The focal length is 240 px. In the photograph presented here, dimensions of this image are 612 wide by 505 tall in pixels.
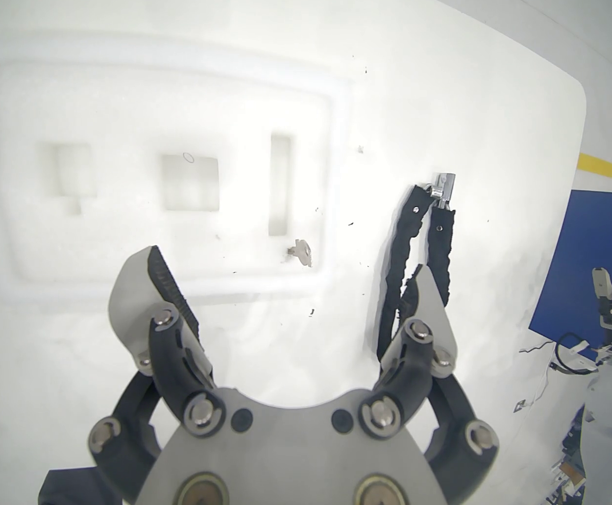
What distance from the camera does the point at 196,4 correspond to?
0.607 ft

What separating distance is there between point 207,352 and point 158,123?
249mm

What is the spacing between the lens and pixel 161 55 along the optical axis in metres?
0.19

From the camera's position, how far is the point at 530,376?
69.90 inches

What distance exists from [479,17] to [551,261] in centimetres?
46.5

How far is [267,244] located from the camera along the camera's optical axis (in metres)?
0.26

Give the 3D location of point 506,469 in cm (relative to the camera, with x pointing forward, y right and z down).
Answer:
(223.0, 211.8, 227.7)

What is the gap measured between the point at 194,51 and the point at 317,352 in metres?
0.36

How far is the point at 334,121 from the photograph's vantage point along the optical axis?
0.25m

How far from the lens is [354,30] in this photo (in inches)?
9.15

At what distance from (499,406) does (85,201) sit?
102.74 inches

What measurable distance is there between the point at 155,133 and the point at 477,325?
0.56 meters

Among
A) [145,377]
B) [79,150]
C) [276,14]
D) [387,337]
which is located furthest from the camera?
[387,337]

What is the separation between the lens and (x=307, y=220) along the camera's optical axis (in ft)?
0.89

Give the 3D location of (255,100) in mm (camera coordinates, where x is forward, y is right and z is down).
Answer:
(221, -49, -147)

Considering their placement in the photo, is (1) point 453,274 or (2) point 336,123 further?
(1) point 453,274

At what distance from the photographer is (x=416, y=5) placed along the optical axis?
0.799 feet

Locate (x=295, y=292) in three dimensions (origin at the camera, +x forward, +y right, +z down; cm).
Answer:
(29.2, -1.4, 5.0)

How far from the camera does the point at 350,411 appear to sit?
6.1 cm

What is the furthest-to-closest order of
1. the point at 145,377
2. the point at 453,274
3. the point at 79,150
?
the point at 453,274 → the point at 79,150 → the point at 145,377

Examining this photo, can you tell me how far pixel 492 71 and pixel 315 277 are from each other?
36.1 centimetres

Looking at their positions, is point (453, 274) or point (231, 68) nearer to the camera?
point (231, 68)

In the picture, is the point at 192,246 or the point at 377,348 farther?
the point at 377,348
